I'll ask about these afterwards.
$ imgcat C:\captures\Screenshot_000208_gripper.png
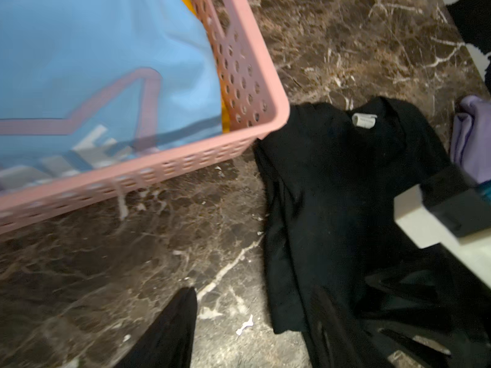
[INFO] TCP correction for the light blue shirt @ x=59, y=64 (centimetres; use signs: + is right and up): [-14.0, 9.0]
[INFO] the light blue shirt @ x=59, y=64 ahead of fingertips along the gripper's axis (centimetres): 10.5
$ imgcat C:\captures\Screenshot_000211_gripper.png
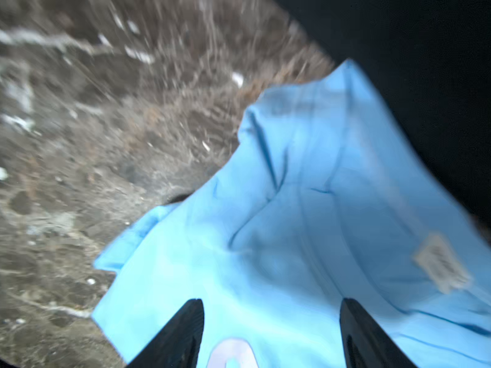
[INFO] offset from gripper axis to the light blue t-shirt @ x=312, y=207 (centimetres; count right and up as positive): [2.5, 2.3]
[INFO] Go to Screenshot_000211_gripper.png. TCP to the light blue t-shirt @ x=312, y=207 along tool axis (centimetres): 4.4
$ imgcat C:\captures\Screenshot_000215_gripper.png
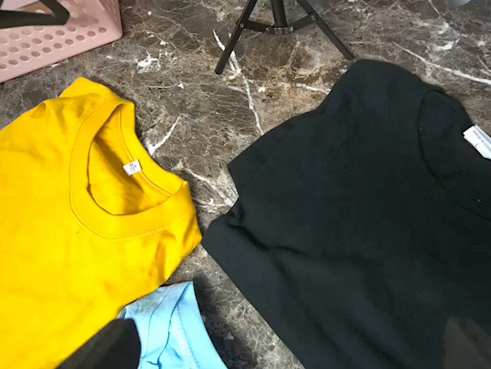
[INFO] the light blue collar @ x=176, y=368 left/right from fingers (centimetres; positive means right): -8.5
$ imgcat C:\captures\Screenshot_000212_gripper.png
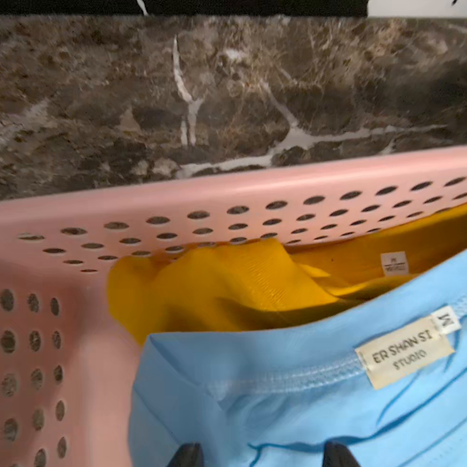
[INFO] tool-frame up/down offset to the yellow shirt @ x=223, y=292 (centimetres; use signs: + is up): 2.2
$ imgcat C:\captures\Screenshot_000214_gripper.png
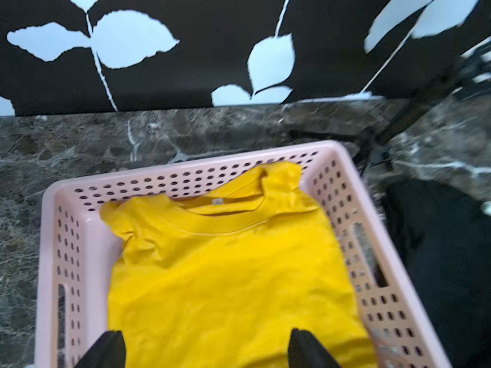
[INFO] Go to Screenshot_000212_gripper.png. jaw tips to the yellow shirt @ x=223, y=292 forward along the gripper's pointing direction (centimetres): 5.6
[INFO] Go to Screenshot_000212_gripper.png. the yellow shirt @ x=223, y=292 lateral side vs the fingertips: left
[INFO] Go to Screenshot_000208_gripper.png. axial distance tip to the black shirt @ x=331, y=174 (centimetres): 15.5
